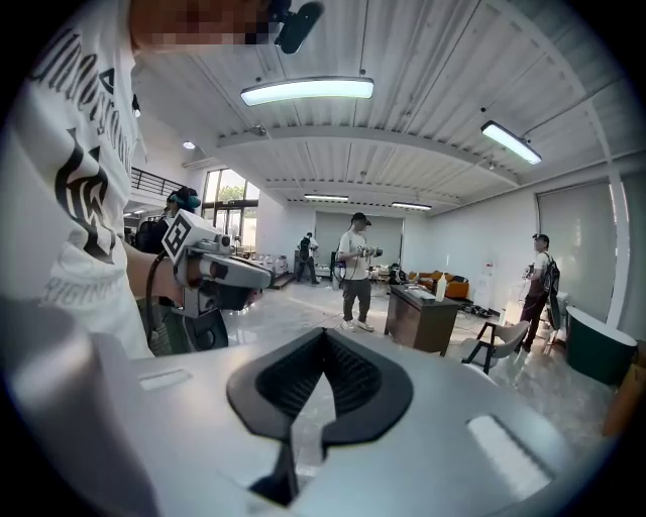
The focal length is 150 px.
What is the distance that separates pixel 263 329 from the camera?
6.523ft

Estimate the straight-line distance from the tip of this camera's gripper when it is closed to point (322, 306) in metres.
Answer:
3.153

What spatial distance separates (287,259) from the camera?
583.4 centimetres

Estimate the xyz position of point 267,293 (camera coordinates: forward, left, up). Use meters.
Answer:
(3.570, 1.388, -0.913)

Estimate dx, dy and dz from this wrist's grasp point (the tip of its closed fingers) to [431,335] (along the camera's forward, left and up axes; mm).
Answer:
(1157, -1103, -759)

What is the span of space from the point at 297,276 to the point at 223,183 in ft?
20.450

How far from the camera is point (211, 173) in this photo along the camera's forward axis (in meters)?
6.612

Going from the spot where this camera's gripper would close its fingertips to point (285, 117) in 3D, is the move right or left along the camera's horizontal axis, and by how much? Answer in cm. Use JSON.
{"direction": "left", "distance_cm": 51.9}

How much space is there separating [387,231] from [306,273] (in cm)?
343.7

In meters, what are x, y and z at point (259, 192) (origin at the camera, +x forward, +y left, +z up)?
(5.905, 2.732, 2.721)

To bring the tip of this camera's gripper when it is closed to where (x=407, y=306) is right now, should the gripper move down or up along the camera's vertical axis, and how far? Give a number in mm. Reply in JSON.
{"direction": "down", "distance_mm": 504}

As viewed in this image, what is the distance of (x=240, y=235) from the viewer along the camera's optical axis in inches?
249.65

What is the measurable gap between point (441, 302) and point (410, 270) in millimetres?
4563

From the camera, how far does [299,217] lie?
5799mm

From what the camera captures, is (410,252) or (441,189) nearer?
(441,189)

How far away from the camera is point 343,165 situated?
2.852m

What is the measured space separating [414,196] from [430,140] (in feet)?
7.345

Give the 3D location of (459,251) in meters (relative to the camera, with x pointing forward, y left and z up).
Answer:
(3.661, -4.042, 0.133)

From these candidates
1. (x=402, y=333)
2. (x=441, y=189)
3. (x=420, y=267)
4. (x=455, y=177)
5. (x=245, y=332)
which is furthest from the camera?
(x=420, y=267)

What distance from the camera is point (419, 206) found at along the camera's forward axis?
372.3cm

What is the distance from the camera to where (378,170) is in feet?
9.481

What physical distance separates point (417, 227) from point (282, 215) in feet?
17.542

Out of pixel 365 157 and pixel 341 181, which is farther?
pixel 341 181

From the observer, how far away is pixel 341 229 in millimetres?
5874

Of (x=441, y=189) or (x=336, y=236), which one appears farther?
(x=336, y=236)

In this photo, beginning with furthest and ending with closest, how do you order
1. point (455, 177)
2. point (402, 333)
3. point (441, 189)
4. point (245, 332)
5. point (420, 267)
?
point (420, 267), point (441, 189), point (455, 177), point (245, 332), point (402, 333)

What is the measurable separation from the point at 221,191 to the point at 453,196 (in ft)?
31.202
